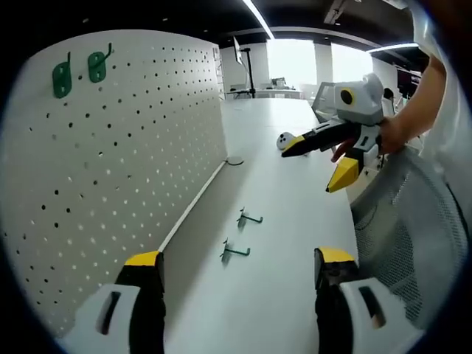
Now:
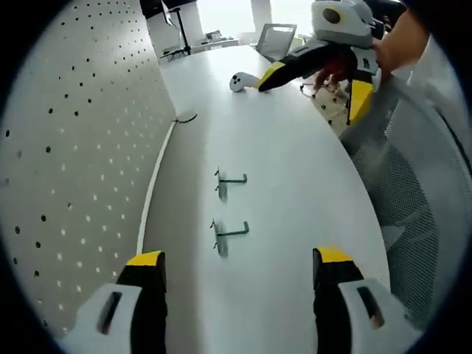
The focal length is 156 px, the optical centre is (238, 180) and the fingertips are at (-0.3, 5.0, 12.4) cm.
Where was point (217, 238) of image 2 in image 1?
[224, 251]
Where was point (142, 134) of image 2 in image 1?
[188, 161]
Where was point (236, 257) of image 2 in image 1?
[235, 270]
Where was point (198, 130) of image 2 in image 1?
[240, 173]
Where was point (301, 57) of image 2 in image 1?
[319, 134]
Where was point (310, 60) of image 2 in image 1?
[327, 136]
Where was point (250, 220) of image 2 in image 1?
[254, 248]
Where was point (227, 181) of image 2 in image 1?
[247, 217]
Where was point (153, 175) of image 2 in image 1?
[192, 202]
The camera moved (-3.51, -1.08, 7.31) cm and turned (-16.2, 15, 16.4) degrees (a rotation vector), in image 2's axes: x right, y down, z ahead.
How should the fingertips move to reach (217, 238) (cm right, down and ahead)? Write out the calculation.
Same point in image 1: (224, 251)
Lens distortion: too large to triangulate
Depth ≈ 18.1 cm
Right of the camera ≈ -2.6 cm
Down from the camera ≈ 7.2 cm
Offset = (right, down, depth) - fingertips = (-2.6, 7.2, 18.1) - (-0.3, 5.0, 12.4) = (-2.3, 2.2, 5.7) cm
If I closed now, would that point be between the fingertips? no
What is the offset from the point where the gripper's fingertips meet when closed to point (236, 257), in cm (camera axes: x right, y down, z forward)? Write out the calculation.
Same point in image 1: (235, 270)
Lens distortion: too large to triangulate
Depth ≈ 16.8 cm
Right of the camera ≈ -0.2 cm
Down from the camera ≈ 9.0 cm
Offset = (right, down, depth) - fingertips = (-0.2, 9.0, 16.8) - (-0.3, 5.0, 12.4) = (0.1, 4.0, 4.4) cm
If I closed now, would that point be between the fingertips? no
